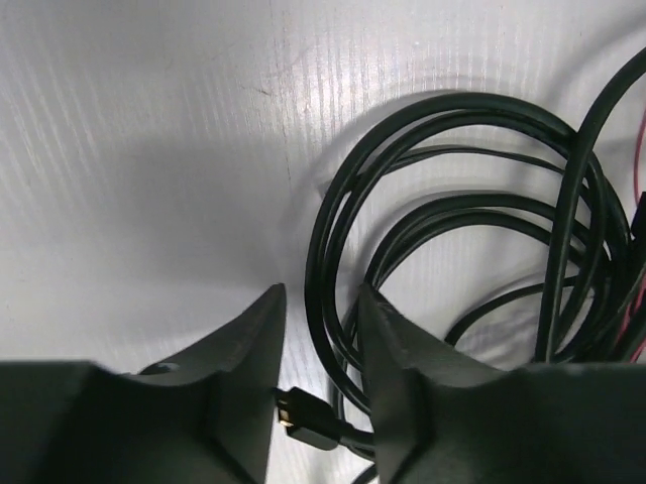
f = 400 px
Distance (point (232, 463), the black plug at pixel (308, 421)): 6 centimeters
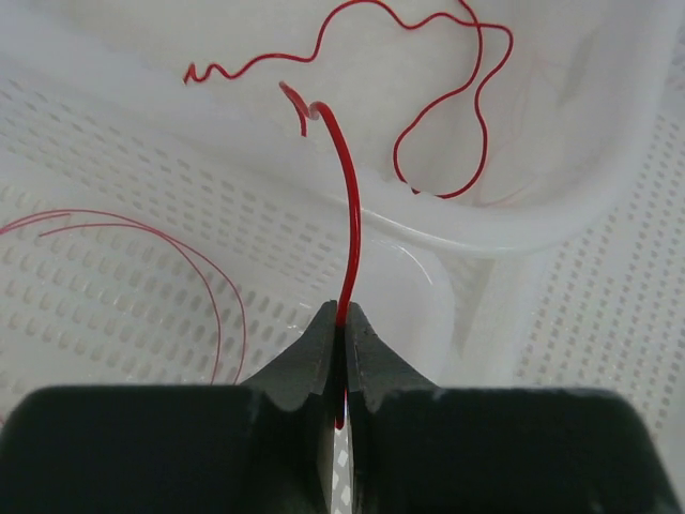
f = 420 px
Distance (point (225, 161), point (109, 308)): 16 centimeters
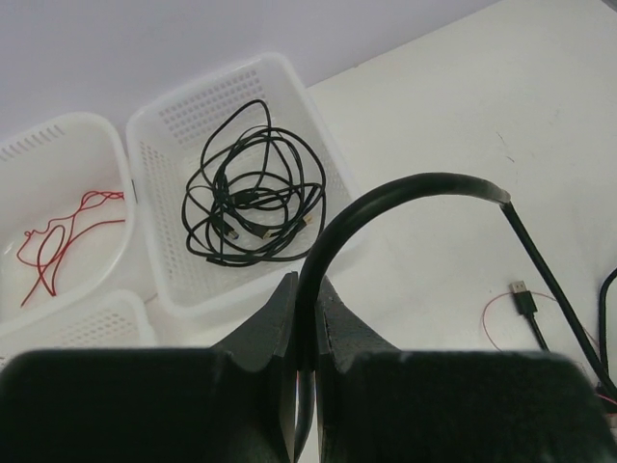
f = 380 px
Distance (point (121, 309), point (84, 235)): 23 centimeters
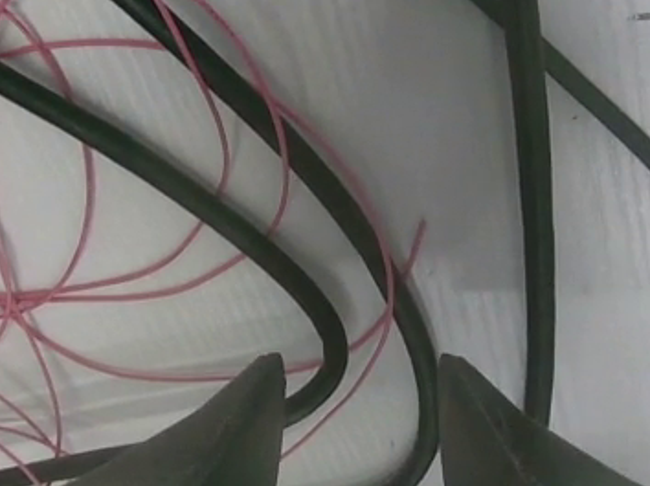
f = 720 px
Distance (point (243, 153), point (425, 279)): 5 centimeters
